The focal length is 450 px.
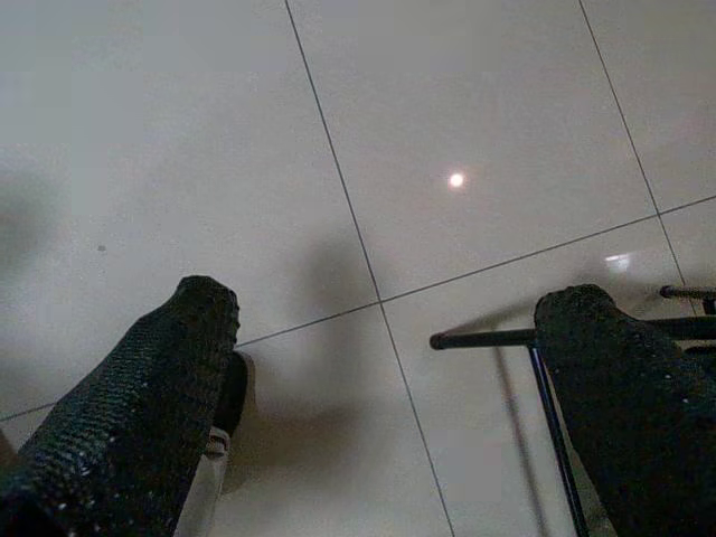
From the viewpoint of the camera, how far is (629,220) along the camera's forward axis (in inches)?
30.77

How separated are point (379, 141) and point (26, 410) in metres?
0.593

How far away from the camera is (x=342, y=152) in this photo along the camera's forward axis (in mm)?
686

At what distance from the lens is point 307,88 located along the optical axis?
2.247 feet

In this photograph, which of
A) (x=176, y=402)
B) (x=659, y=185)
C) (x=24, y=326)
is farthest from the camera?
(x=659, y=185)

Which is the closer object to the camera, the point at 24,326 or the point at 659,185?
the point at 24,326

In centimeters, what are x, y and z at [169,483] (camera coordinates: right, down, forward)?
(-2.7, 3.2, 6.6)

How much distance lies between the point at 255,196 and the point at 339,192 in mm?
123

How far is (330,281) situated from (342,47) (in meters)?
0.361

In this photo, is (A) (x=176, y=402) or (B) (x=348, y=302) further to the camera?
(B) (x=348, y=302)

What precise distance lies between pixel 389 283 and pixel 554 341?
0.576 m

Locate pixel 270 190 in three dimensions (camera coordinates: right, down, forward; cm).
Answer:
(-12.6, -10.6, 66.2)

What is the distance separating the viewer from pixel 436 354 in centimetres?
68.7

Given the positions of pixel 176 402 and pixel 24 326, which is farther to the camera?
pixel 24 326

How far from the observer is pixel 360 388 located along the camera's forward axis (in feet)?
2.149

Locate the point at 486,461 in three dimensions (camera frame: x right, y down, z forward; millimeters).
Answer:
(194, 296, 673)

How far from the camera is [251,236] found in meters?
0.649

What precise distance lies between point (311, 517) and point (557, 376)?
62.6cm

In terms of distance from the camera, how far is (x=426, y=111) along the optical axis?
2.335ft

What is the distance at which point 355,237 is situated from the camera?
675mm

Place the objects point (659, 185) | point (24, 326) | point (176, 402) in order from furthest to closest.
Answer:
1. point (659, 185)
2. point (24, 326)
3. point (176, 402)

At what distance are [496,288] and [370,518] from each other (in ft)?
1.263

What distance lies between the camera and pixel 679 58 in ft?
2.811
